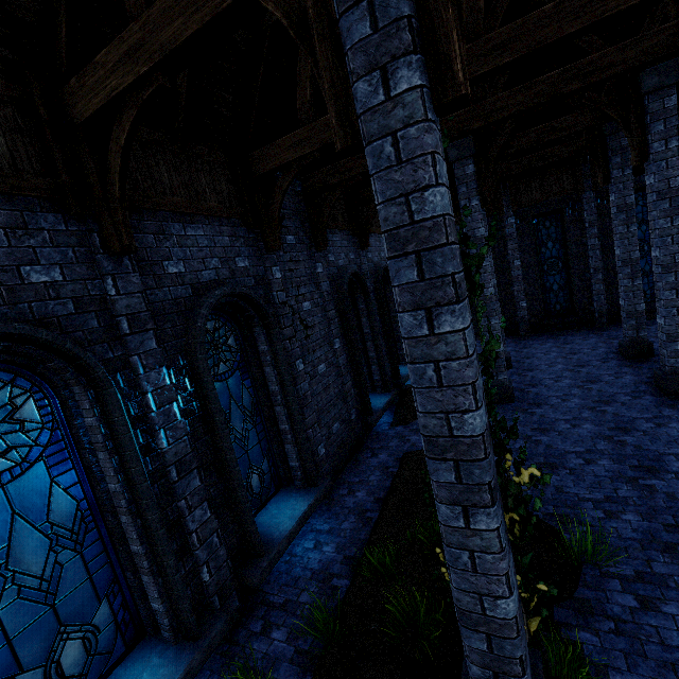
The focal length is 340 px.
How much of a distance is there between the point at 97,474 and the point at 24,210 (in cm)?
289

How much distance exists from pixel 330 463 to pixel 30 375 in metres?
5.75

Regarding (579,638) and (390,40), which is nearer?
(390,40)

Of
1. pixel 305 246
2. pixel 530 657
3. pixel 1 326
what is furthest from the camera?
pixel 305 246

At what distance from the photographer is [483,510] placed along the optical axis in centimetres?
260

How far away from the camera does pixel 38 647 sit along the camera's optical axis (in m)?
3.34

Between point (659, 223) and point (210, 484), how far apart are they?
34.6ft

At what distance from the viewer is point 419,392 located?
2596mm

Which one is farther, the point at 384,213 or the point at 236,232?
the point at 236,232

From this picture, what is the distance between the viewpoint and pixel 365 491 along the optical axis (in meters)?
7.24

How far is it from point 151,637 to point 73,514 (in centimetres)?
192

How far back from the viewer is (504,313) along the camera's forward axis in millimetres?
16688

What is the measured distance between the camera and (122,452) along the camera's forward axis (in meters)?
3.71

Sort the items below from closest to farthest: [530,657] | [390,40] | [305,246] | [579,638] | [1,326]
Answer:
[390,40]
[1,326]
[530,657]
[579,638]
[305,246]

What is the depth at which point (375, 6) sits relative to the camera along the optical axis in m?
2.11

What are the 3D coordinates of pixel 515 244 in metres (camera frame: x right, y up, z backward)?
(8.07, 4.36, -15.60)

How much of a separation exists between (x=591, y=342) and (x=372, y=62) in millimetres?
14914

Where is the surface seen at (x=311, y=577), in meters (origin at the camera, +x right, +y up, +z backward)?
(-0.45, -3.78, -5.38)

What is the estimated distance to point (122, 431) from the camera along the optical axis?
367cm

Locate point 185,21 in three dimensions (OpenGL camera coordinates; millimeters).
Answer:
(-1266, 2607, -2785)

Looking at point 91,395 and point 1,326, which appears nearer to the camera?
point 1,326

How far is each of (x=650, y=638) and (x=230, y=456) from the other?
5.29m

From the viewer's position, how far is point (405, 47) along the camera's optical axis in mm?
2102
